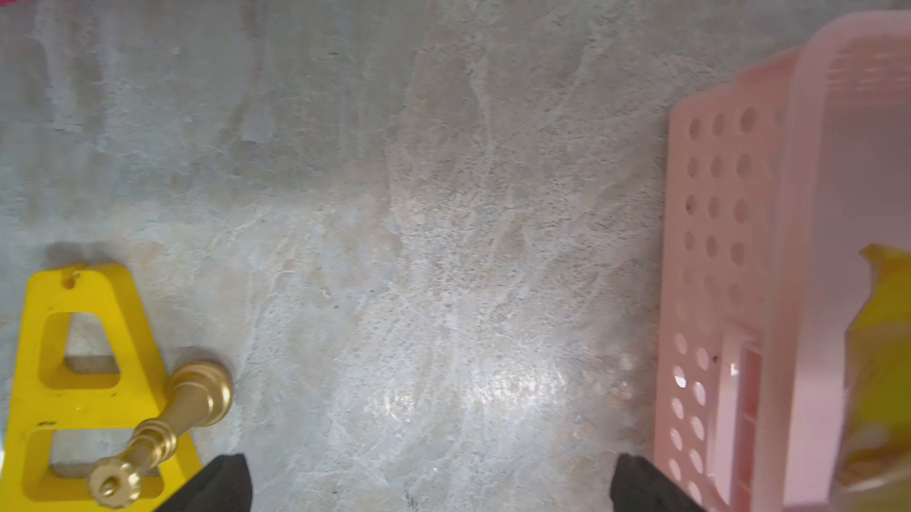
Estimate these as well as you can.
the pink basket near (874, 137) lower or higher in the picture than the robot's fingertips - higher
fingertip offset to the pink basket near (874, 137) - right 0.216 metres, then up 0.038 metres, then forward 0.138 metres
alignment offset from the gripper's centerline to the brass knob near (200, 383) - left 0.109 metres, then down 0.057 metres
